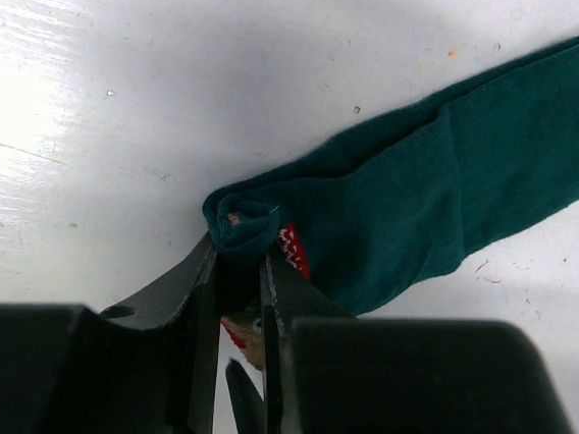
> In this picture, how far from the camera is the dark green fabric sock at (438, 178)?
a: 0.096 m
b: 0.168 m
b
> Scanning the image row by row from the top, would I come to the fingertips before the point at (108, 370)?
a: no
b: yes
b
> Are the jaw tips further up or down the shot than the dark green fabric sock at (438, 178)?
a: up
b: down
b
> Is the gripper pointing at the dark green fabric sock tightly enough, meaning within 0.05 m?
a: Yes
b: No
b
